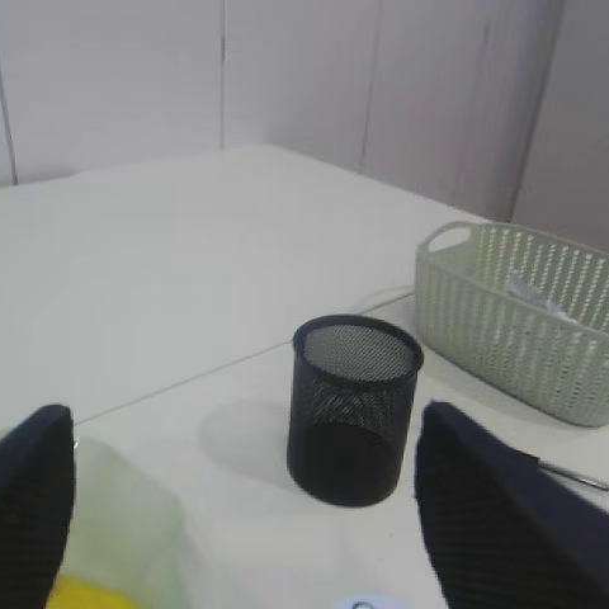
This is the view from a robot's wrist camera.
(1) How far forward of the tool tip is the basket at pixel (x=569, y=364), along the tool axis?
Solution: Approx. 31.8 cm
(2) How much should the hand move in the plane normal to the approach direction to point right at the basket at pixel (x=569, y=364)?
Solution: 24.7 cm to the right, then 15.3 cm down
